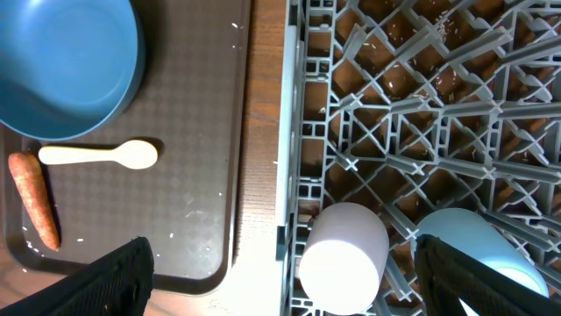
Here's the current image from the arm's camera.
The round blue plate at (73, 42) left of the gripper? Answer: yes
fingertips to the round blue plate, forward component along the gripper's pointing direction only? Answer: 291 millimetres forward.
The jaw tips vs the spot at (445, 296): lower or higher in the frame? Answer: In the frame, the jaw tips appear higher than the spot at (445, 296).
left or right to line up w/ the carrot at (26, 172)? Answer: My answer: left.
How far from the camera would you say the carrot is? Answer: I'd estimate 336 millimetres.
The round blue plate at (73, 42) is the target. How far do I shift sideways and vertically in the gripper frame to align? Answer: It's 248 millimetres left and 55 millimetres up in the gripper's frame.
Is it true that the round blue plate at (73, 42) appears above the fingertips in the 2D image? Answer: Yes.
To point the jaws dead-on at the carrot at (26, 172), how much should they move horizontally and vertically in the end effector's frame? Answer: Aligning the claw with the carrot at (26, 172) in the end effector's frame takes 301 millimetres left and 86 millimetres down.
